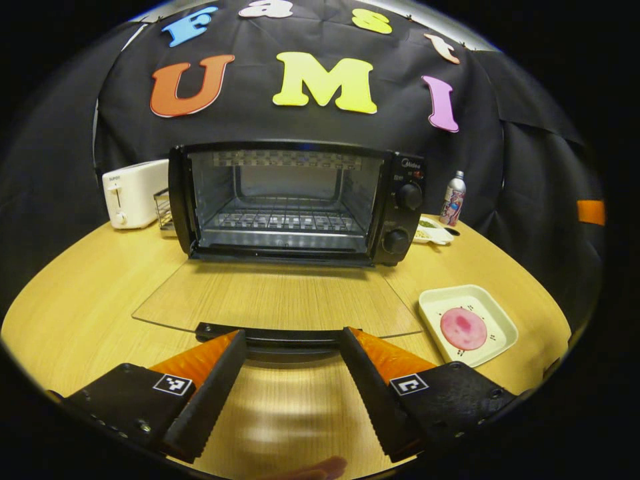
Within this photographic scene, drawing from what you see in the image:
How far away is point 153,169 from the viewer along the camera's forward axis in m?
0.337

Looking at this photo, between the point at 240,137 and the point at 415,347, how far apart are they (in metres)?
0.655

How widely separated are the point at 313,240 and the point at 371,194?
0.343 ft

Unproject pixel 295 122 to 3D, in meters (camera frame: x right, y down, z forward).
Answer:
(-0.062, -0.388, 0.528)

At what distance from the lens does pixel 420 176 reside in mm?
224

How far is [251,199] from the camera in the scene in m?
0.398

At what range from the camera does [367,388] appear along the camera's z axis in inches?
3.29

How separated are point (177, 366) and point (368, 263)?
0.255 meters

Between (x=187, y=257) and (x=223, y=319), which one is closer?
(x=223, y=319)

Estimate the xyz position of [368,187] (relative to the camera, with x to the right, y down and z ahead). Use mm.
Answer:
(66, -80, 273)

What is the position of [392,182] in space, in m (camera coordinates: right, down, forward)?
(0.084, -0.075, 0.228)

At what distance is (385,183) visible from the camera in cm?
23.3

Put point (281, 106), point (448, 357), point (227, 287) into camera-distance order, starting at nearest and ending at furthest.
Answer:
point (448, 357)
point (227, 287)
point (281, 106)

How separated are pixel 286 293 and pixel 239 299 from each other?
2.19 inches

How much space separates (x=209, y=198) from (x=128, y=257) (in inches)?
7.73

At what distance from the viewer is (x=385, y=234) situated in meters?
0.261

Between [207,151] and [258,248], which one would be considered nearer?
[207,151]

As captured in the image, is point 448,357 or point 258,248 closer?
point 448,357

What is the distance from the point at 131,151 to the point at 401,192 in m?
0.799

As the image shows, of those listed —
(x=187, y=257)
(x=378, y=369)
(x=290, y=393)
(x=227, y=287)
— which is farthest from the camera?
(x=187, y=257)

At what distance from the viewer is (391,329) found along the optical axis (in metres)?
0.200

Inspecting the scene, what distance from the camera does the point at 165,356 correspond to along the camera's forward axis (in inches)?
5.11

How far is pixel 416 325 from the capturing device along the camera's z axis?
0.204 meters
